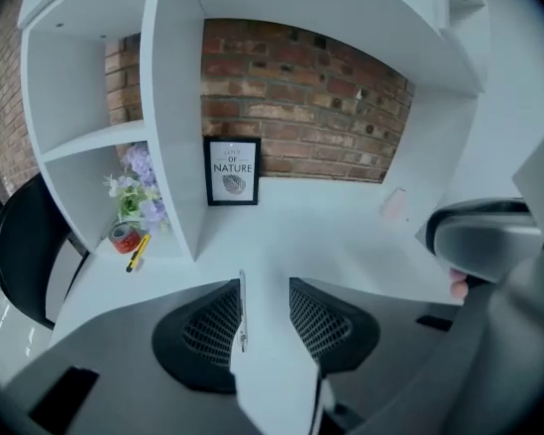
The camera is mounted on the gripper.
**Question:** What depth would a depth sensor at the camera report for the spot at pixel 218,306?
[1] 15 centimetres [2] 26 centimetres [3] 8 centimetres [4] 5 centimetres
**Answer:** [3] 8 centimetres

**Question:** What depth would a depth sensor at the camera report for the spot at pixel 217,127?
[1] 60 centimetres [2] 94 centimetres [3] 38 centimetres
**Answer:** [3] 38 centimetres

**Question:** What depth would a depth sensor at the camera report for the spot at pixel 270,246?
[1] 8 centimetres [2] 4 centimetres [3] 35 centimetres [4] 17 centimetres
**Answer:** [3] 35 centimetres

**Question:** What depth would a depth sensor at the camera report for the spot at pixel 320,201?
[1] 78 centimetres [2] 52 centimetres
**Answer:** [2] 52 centimetres

**Question:** What depth would a depth sensor at the camera report for the spot at pixel 347,145?
[1] 31 centimetres [2] 49 centimetres
**Answer:** [2] 49 centimetres

